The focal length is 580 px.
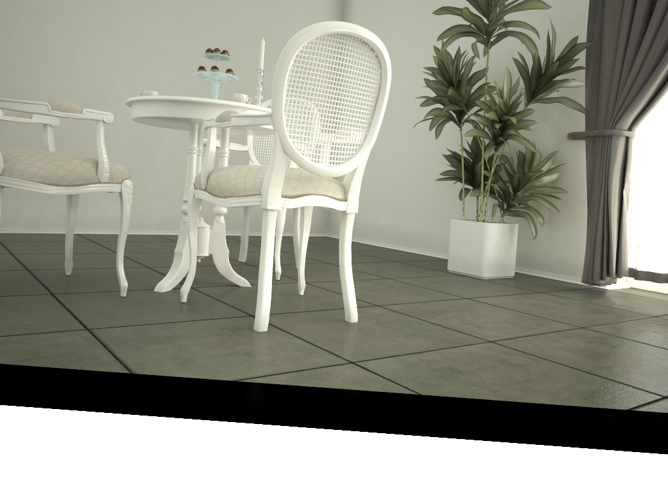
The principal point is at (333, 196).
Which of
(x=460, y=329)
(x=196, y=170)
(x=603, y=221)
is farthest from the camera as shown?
(x=603, y=221)

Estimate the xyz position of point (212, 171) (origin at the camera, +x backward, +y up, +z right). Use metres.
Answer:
(-2.22, 0.10, -0.47)

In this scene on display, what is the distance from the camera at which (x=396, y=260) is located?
4272 millimetres

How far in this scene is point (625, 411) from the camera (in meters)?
1.71

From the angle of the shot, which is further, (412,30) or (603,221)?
(412,30)

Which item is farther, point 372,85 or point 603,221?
point 603,221

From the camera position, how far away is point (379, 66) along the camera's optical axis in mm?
2094

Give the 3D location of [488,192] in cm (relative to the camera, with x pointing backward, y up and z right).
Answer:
(-375, 2, 101)

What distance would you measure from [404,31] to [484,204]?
1828 mm

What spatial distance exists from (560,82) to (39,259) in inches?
128

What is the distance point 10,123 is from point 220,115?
2957 mm

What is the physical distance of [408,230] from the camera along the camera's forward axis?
503cm

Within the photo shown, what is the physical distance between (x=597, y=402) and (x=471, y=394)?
1.06ft

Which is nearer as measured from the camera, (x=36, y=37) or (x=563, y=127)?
(x=563, y=127)

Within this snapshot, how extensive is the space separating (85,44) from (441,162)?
9.82ft

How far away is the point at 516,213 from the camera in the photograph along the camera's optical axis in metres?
3.83

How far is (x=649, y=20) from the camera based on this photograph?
3294 mm

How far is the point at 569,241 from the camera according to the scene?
3794 mm

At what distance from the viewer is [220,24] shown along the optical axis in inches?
204

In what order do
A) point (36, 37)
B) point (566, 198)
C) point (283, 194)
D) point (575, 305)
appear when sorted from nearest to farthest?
point (283, 194)
point (575, 305)
point (566, 198)
point (36, 37)

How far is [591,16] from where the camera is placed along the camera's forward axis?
11.6 ft

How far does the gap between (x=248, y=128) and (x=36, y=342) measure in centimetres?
132

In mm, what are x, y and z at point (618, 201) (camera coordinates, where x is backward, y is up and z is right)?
(-3254, -33, 1605)
